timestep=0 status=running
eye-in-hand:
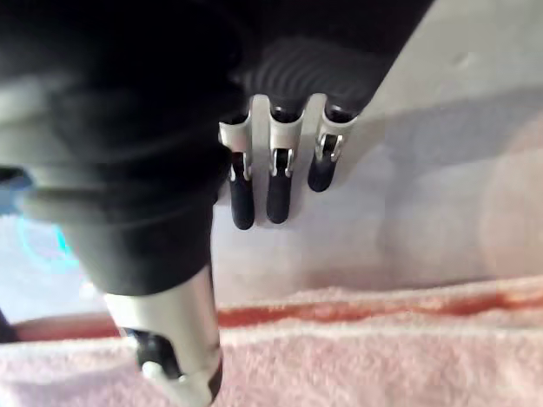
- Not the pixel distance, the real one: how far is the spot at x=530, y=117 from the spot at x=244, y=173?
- The distance separating the spot at x=530, y=117 and the spot at x=244, y=173 is roughly 18.2 cm.
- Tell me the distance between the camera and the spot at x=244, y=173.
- In camera coordinates, the spot at x=244, y=173 has a depth of 16.0 cm.
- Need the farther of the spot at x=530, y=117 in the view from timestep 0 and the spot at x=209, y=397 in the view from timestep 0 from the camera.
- Between the spot at x=530, y=117 in the view from timestep 0 and the spot at x=209, y=397 in the view from timestep 0, the greater distance from the camera belongs to the spot at x=530, y=117 in the view from timestep 0.
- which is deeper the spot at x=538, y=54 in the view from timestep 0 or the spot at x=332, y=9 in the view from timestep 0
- Between the spot at x=332, y=9 in the view from timestep 0 and the spot at x=538, y=54 in the view from timestep 0, the one that lies farther from the camera is the spot at x=538, y=54 in the view from timestep 0.
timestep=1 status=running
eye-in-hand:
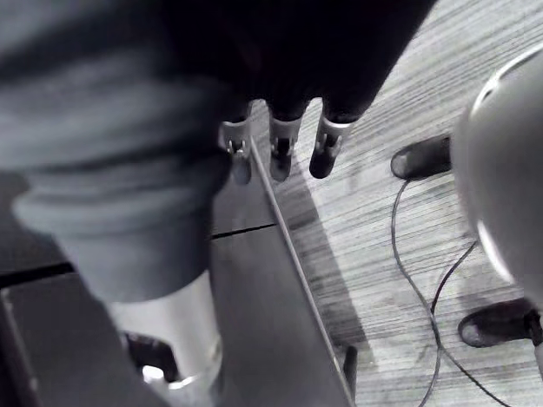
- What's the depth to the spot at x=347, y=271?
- The estimated depth of the spot at x=347, y=271 from the camera is 61.3 cm.
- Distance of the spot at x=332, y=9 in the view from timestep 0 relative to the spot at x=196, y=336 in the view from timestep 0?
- Between the spot at x=196, y=336 in the view from timestep 0 and the spot at x=332, y=9 in the view from timestep 0, the distance is 9.8 cm.
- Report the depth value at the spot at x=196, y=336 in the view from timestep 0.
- The spot at x=196, y=336 in the view from timestep 0 is at a depth of 8.3 cm.
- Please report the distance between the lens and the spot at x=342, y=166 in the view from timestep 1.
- The depth of the spot at x=342, y=166 in the view from timestep 1 is 59.7 cm.
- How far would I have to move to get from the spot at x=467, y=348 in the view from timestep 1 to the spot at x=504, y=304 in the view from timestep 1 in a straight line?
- The Euclidean distance from the spot at x=467, y=348 in the view from timestep 1 to the spot at x=504, y=304 in the view from timestep 1 measures 11.4 cm.
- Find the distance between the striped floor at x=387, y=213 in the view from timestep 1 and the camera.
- From where the picture was taken, the striped floor at x=387, y=213 in the view from timestep 1 is about 56.4 cm away.
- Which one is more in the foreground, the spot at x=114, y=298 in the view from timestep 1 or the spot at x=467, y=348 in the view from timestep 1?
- Of the spot at x=114, y=298 in the view from timestep 1 and the spot at x=467, y=348 in the view from timestep 1, the shallower in depth is the spot at x=114, y=298 in the view from timestep 1.
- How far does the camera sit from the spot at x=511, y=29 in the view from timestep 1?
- The spot at x=511, y=29 in the view from timestep 1 lies at roughly 44.9 cm from the camera.
